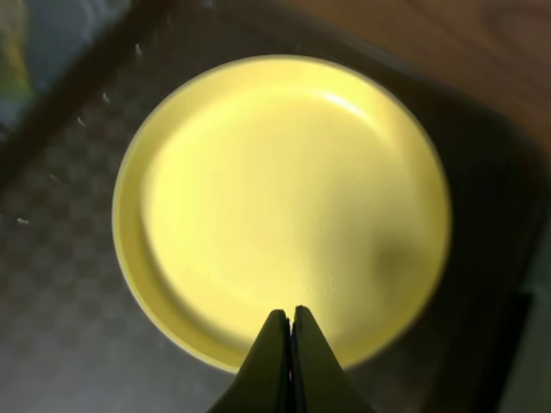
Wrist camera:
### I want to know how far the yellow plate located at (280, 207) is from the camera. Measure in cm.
22.5 cm

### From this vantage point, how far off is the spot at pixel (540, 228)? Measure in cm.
21.8 cm

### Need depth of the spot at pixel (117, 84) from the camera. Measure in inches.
10.0 in

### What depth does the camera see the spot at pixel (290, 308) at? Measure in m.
0.208 m

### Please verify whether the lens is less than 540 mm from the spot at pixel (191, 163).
yes

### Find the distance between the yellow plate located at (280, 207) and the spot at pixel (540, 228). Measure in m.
0.156 m

